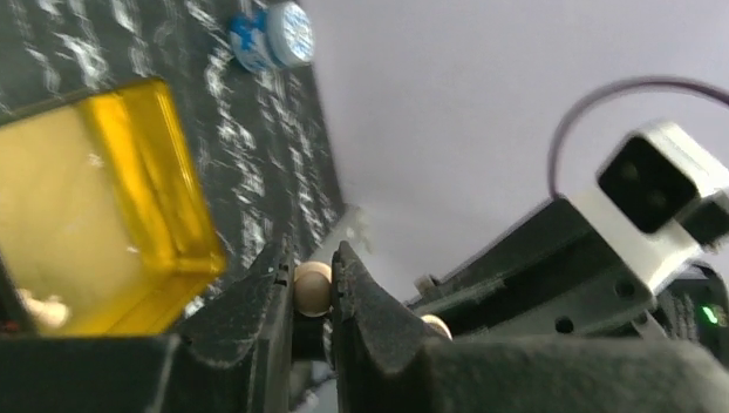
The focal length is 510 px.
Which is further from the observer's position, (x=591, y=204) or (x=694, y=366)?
(x=591, y=204)

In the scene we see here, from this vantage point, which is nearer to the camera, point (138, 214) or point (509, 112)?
point (138, 214)

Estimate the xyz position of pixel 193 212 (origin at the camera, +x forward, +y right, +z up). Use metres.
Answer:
(0.409, -0.141, -0.005)

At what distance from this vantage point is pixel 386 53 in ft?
2.352

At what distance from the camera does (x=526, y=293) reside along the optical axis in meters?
0.258

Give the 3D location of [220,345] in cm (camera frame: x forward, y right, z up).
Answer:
(7.1, -2.0, -2.0)

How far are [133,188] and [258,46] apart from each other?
0.216m

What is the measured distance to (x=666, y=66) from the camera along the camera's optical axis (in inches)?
24.87

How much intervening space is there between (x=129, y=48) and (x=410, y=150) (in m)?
0.457

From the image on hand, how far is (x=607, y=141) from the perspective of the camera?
2.258ft

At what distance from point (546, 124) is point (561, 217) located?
482mm

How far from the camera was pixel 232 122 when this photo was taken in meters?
0.535

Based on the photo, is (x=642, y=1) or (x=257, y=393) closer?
(x=257, y=393)

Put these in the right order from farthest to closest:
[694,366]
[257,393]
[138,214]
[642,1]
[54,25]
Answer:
[642,1]
[138,214]
[54,25]
[257,393]
[694,366]

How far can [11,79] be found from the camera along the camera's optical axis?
0.303 m

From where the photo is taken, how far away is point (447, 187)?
77.9 centimetres

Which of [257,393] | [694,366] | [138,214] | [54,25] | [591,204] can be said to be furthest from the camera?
[138,214]

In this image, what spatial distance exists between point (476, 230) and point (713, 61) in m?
0.361

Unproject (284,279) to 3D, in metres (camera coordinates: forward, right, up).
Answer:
(0.108, -0.017, -0.016)

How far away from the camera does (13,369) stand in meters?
0.031

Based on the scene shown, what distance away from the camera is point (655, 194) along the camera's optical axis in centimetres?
24.9

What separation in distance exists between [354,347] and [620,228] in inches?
8.92

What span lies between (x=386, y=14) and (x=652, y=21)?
1.057ft
